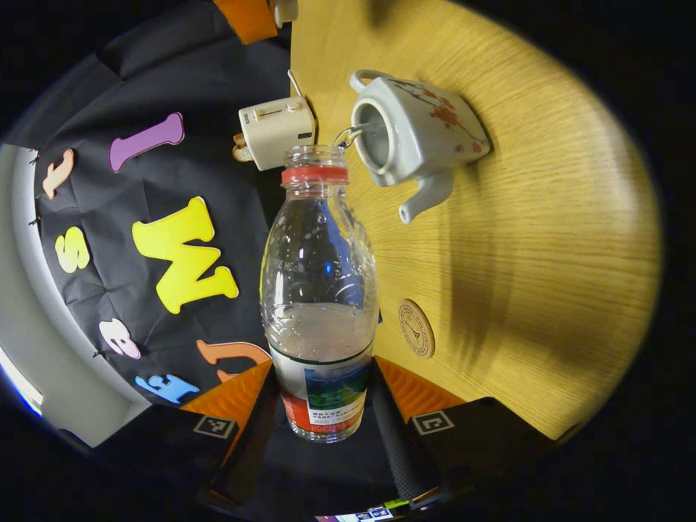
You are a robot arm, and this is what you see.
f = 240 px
[INFO] distant one of pixel (239, 287), pixel (340, 179): pixel (239, 287)
[INFO] pixel (312, 278) / pixel (344, 249) distance: 0.019 m
[INFO] measured depth of pixel (164, 183): 0.478 m
[INFO] camera depth of pixel (344, 249): 0.094 m
